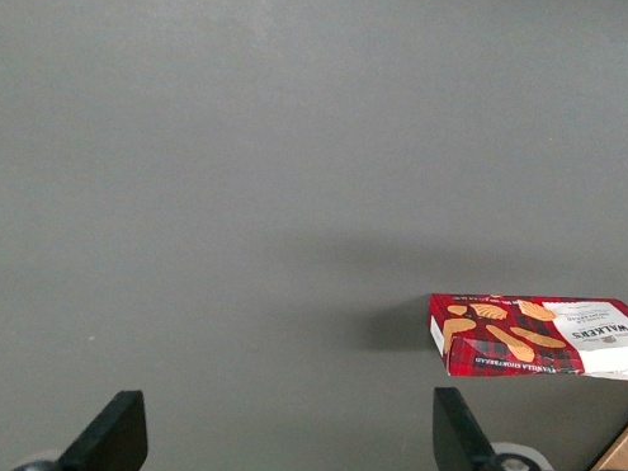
- approach-axis distance from the fingertips to the dark-red carton at x=549, y=335 (millimetres): 310
- L/R offset from the gripper to the dark-red carton at x=549, y=335 (millimetres; count right as positive): 240
